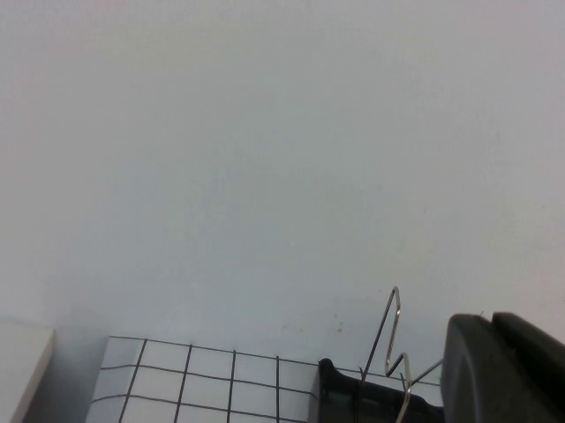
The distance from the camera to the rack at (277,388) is 23.4 in.
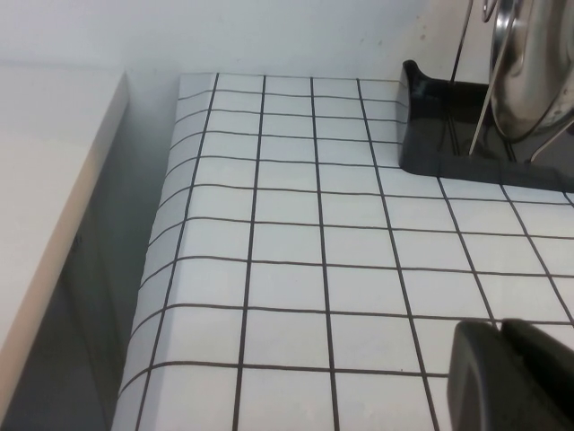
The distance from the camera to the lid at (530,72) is 17.7 in.
